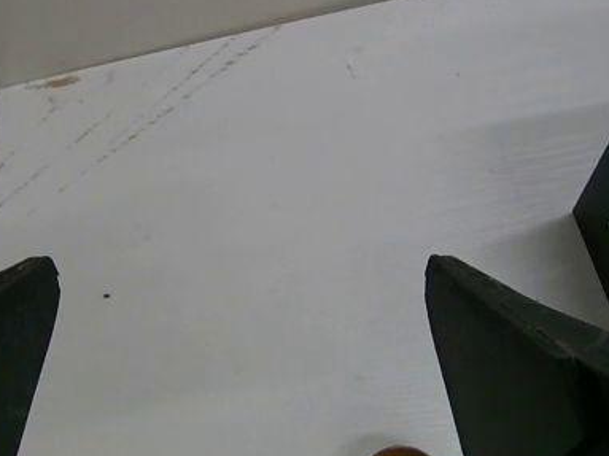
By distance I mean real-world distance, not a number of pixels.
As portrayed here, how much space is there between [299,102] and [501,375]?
1.256 feet

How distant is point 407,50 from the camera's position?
481mm

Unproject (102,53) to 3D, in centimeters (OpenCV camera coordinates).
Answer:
(-16.8, -14.6, 50.2)

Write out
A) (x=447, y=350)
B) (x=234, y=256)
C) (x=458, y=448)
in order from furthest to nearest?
(x=234, y=256) > (x=458, y=448) > (x=447, y=350)

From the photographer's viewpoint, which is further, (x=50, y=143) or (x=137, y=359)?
(x=50, y=143)

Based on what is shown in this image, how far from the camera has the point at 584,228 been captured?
0.391 metres

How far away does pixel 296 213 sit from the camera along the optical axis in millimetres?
425

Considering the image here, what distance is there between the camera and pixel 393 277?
39.6 cm

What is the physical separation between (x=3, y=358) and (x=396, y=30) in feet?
1.426

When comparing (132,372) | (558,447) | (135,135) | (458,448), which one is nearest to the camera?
(558,447)

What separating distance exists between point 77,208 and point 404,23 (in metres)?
0.292

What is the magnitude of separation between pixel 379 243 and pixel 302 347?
83 millimetres

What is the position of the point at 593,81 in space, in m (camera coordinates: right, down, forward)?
(0.204, -0.104, 0.450)

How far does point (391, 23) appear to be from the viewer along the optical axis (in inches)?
19.54

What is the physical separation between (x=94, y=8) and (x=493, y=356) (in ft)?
1.455

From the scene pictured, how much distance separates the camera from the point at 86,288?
414 millimetres

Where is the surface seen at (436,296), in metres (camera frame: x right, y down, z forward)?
(0.030, 0.016, 0.146)

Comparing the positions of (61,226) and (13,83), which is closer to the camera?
(61,226)

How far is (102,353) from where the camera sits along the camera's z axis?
1.283 ft

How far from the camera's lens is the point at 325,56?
48.7 centimetres

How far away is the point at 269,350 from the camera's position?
382 mm

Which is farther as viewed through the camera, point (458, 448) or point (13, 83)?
point (13, 83)

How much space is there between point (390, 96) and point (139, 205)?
20.1 cm
